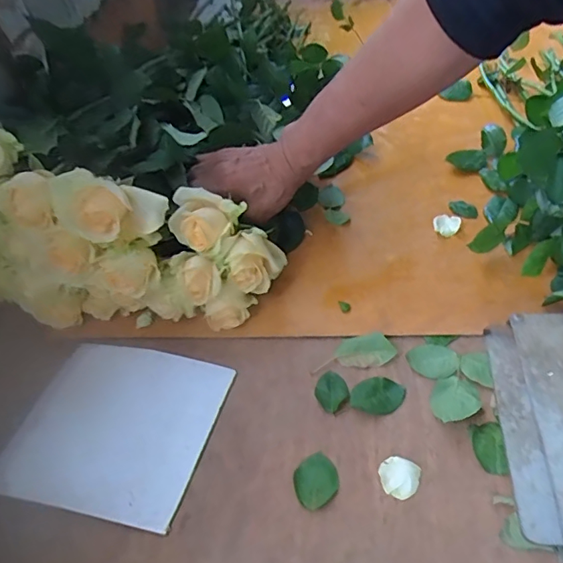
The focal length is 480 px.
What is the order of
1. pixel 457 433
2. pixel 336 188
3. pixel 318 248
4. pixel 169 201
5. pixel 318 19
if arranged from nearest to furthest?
pixel 457 433 < pixel 169 201 < pixel 318 248 < pixel 336 188 < pixel 318 19

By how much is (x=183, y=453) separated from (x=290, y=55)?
65.2 cm

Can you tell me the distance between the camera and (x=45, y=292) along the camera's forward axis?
0.491m

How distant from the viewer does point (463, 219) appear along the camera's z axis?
1.824ft

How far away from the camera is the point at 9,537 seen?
1.266 feet

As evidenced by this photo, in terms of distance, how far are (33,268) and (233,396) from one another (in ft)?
0.701

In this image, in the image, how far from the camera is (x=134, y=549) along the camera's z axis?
361mm

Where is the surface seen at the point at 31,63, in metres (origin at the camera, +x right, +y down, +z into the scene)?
(-0.290, -0.253, 0.644)

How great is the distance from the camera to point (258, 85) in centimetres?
71.2

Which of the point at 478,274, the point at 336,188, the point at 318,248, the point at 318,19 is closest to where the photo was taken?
the point at 478,274

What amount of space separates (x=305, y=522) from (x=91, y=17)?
2.701ft

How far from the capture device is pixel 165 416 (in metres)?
0.437

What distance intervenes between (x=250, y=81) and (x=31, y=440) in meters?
0.542

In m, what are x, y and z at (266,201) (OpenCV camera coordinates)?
(-0.013, -0.081, 0.518)

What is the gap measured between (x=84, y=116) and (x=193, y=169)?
5.25 inches

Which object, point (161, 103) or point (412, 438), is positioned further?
point (161, 103)

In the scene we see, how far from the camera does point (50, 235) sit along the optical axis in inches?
17.63

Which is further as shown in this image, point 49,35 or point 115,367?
point 49,35

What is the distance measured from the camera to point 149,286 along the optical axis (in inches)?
18.51

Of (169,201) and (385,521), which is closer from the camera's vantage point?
(385,521)

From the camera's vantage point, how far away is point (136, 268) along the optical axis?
1.490 ft

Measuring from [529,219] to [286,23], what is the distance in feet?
2.225

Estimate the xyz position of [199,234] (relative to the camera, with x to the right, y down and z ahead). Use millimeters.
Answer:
(-74, -42, 469)
